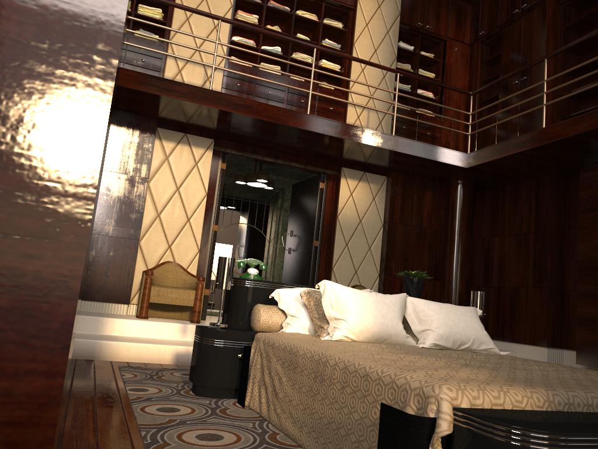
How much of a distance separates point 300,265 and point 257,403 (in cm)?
363

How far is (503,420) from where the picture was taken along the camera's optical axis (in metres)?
1.19

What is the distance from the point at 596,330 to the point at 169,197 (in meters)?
4.11

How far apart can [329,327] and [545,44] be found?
4.76 metres

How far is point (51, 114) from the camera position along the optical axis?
0.61 meters

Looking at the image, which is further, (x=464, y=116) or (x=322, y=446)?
(x=464, y=116)

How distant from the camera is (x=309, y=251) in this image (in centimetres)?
597

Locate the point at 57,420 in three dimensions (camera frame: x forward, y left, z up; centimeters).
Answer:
(58, 27, -22)

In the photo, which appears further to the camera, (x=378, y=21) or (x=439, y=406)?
(x=378, y=21)

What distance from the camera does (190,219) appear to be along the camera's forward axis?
5.24 m

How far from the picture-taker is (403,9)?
258 inches

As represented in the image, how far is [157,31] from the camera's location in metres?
5.69

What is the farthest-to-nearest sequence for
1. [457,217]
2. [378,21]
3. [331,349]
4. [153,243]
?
[378,21]
[457,217]
[153,243]
[331,349]

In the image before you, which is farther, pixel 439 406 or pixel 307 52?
pixel 307 52

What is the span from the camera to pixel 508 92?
6.14m

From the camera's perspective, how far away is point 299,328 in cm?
280

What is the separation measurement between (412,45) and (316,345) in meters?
5.69

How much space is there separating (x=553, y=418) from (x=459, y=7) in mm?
6723

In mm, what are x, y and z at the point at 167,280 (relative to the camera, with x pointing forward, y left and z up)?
(4955, 1260, -539)

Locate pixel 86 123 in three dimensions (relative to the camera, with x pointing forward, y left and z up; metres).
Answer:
(0.62, 0.26, 0.12)

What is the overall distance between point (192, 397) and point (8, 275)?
2.30 meters

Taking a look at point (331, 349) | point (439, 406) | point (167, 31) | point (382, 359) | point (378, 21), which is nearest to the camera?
point (439, 406)

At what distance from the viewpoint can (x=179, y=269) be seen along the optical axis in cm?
501
